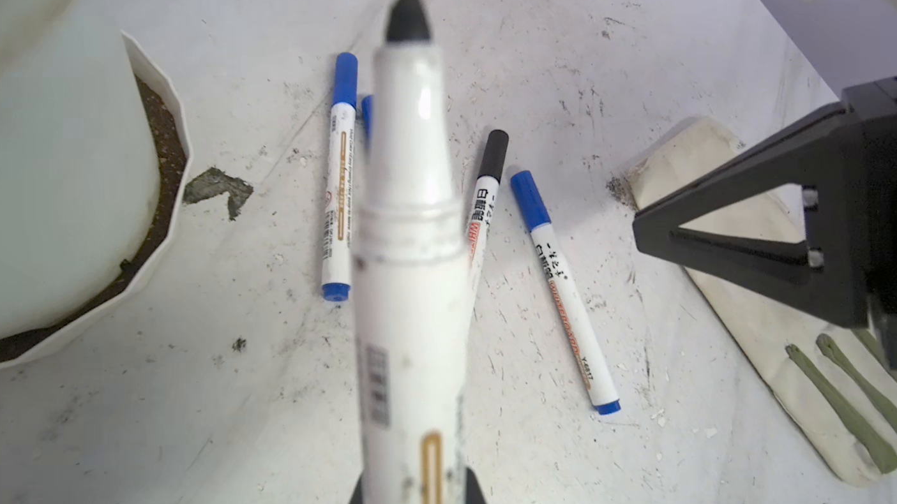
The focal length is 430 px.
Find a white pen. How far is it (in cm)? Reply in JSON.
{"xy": [403, 406], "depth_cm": 4.9}
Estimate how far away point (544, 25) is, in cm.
33.6
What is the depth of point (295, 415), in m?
0.192
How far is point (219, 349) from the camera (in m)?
0.192
